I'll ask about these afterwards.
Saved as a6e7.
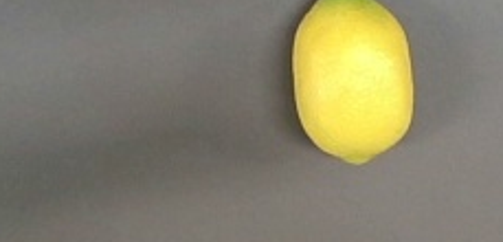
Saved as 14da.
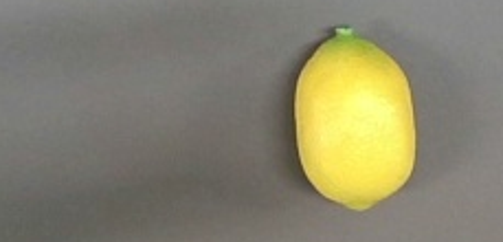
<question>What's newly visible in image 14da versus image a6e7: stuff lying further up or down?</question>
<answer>up</answer>
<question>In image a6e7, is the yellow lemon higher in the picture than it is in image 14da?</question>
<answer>yes</answer>
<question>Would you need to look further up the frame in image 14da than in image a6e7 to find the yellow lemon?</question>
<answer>no</answer>
